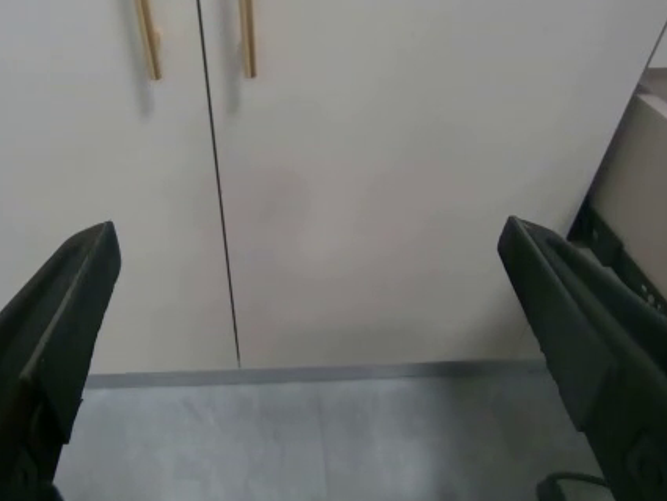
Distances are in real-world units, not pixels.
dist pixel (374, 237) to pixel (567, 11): 28.4 centimetres
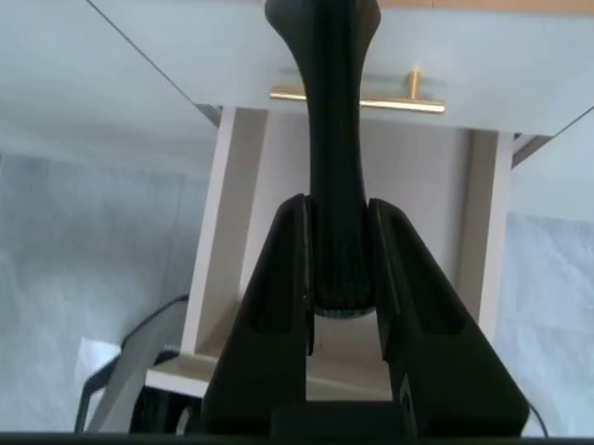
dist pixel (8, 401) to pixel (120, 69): 116.8 centimetres
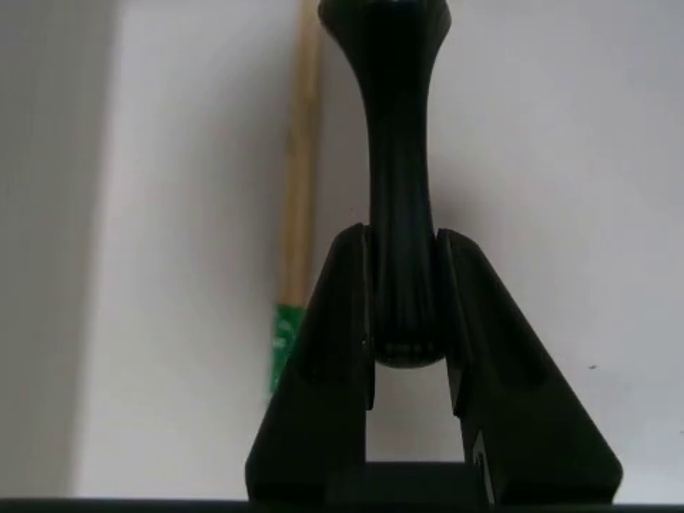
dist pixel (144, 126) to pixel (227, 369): 13.1 centimetres
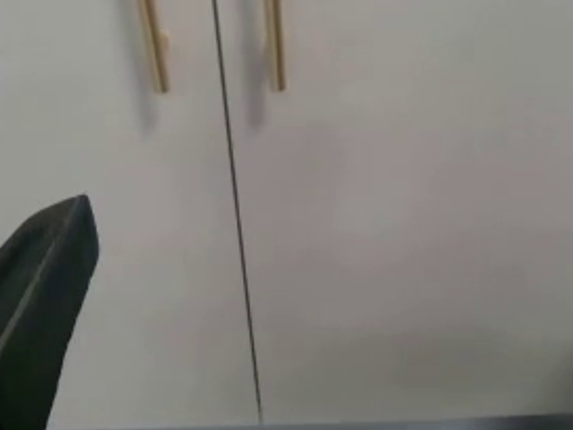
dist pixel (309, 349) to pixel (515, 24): 38.0 centimetres
